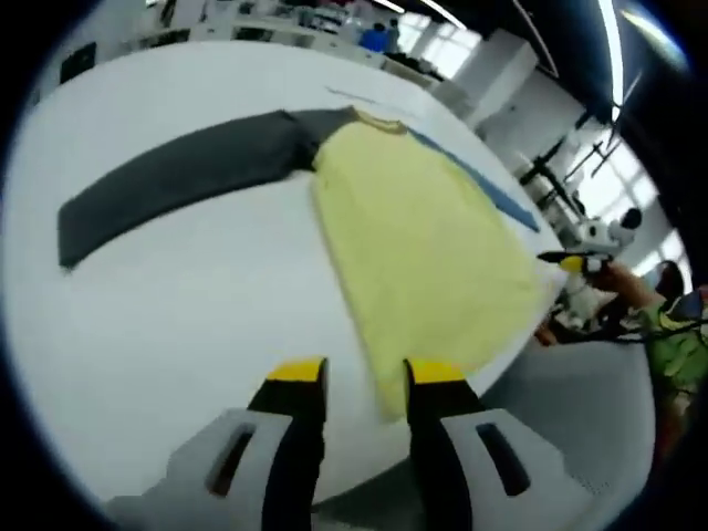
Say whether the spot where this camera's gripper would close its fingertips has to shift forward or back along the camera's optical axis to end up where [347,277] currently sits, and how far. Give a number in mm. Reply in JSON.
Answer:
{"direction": "forward", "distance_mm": 56}

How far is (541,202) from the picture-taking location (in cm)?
162.0

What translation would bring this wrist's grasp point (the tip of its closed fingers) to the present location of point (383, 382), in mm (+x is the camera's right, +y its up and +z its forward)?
(16, -34, 22)

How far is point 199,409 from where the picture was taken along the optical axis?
8.8 cm

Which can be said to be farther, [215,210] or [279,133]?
[279,133]

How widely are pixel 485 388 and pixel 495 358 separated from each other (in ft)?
0.12

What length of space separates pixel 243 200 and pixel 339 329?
5.14 inches

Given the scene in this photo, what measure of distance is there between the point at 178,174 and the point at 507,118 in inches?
204.00

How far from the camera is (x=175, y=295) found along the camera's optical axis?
0.377ft

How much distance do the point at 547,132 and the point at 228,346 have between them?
16.388 feet

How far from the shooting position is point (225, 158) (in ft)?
0.62

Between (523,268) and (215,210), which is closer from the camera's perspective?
(215,210)

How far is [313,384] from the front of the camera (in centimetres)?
8.3

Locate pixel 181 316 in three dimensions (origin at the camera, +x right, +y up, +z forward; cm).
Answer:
(-11.3, -3.6, 11.1)

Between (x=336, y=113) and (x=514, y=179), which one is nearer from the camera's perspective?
(x=336, y=113)

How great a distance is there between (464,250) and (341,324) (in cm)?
18.7

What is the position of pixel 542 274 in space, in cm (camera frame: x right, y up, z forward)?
(35.5, -3.0, 36.6)

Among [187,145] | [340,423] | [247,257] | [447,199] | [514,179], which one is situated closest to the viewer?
[340,423]

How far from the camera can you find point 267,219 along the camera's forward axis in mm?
177

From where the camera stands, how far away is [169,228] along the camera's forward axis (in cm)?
13.3

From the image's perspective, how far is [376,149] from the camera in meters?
0.30

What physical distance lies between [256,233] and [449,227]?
225 millimetres

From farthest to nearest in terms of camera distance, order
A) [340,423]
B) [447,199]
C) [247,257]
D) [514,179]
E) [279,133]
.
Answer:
[514,179] > [447,199] > [279,133] > [247,257] > [340,423]

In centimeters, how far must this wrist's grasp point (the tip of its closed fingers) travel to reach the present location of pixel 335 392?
3.6

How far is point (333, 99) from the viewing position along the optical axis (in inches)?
15.06

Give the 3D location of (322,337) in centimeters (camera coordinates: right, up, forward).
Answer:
(-2.7, -5.1, 14.7)

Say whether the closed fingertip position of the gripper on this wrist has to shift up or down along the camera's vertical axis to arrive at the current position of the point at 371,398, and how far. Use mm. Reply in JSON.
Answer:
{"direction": "down", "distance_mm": 41}
